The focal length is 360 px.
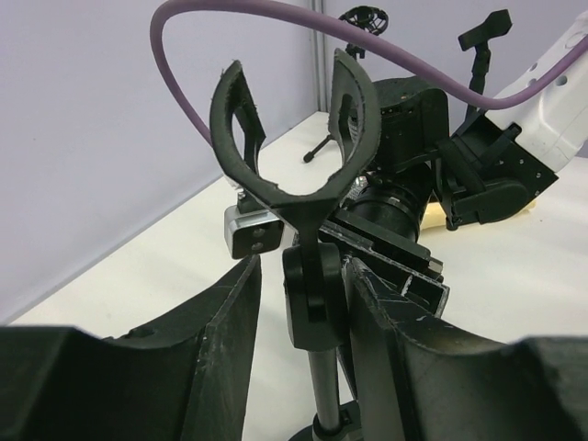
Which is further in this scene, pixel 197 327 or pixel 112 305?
pixel 112 305

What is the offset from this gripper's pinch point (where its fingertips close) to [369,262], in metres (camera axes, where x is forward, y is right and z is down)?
(0.069, 0.042, 0.006)

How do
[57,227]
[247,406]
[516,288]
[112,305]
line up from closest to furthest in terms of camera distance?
[247,406] < [516,288] < [112,305] < [57,227]

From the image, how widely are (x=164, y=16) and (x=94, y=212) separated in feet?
1.429

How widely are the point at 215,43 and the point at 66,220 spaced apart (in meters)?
0.387

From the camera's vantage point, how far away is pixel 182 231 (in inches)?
22.65

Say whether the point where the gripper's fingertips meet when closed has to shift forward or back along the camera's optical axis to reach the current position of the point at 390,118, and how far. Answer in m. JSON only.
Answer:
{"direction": "forward", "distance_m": 0.088}

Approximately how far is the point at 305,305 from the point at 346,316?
15mm

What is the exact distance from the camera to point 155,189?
627 millimetres

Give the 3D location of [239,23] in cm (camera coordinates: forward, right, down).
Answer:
(66.5, -11.1, -36.9)

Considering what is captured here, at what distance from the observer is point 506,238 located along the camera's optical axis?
1.627 ft

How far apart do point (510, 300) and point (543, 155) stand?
226mm

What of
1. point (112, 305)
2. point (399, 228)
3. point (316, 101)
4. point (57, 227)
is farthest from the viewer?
point (316, 101)

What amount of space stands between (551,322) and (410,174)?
0.267 metres

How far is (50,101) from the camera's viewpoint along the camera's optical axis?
17.82 inches

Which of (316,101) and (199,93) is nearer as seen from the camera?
(199,93)

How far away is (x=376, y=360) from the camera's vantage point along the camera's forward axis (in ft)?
0.253

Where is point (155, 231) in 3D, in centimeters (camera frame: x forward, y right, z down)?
(58.4, -23.3, 1.6)

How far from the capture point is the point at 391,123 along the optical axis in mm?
239

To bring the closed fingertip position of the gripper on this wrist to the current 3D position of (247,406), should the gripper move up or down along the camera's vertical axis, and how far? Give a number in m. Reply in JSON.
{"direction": "down", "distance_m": 0.162}

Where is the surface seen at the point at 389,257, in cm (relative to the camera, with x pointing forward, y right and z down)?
(22.7, 5.7, 2.3)

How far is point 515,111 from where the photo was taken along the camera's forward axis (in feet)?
0.837

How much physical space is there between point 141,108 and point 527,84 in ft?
1.694

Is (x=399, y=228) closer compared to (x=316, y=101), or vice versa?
(x=399, y=228)

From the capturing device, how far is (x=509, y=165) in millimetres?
259

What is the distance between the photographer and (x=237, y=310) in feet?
0.312

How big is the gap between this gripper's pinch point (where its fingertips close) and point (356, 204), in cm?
12.8
